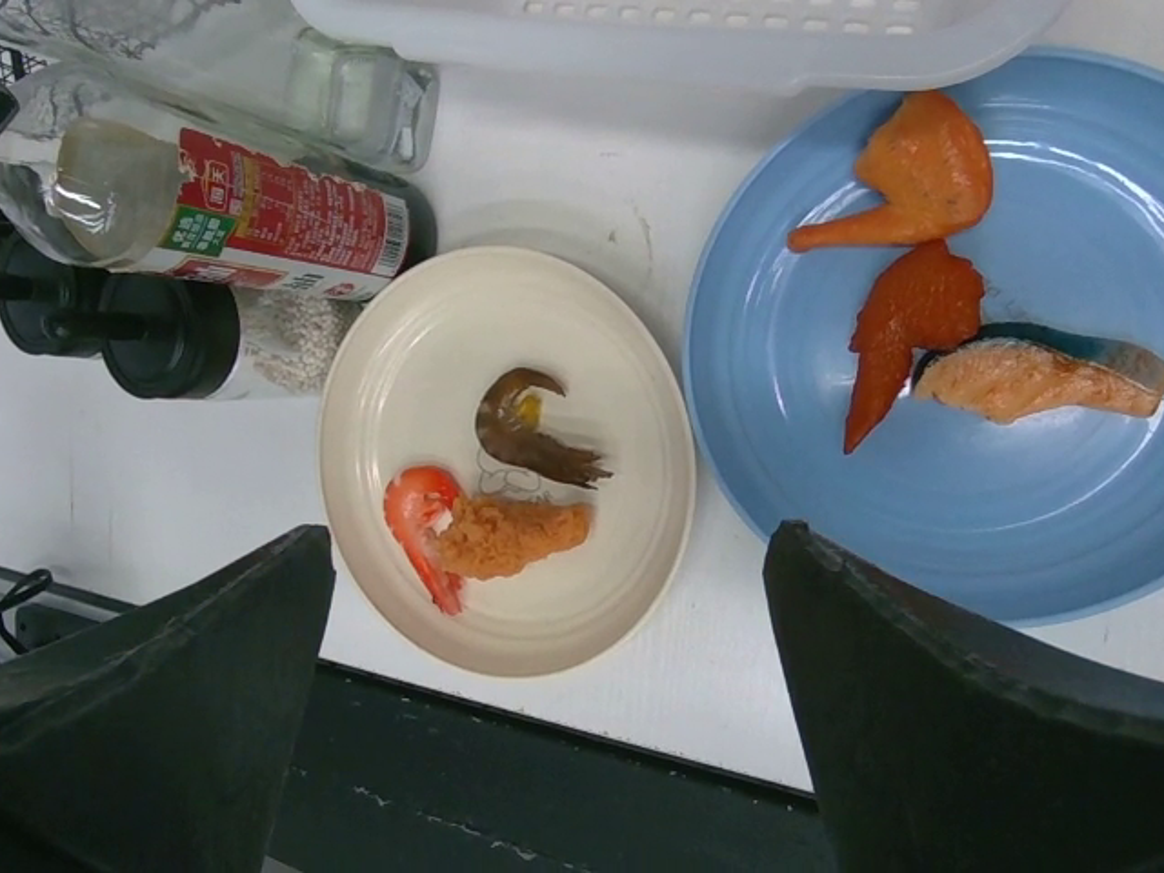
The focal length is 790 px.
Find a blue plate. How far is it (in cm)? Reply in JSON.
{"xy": [1057, 528], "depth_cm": 28.1}
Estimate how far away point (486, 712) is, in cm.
41.1
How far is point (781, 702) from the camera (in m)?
0.338
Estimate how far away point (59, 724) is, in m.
0.067
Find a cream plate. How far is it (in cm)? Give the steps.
Pixel: (384, 391)
Endpoints: (507, 248), (507, 677)
Size in the image = 677 - 248 = 429 px
Actual size: about 19.9 cm
Distance = focal length * actual size / size in the image = 790 * 19.9 / 429 = 36.6 cm
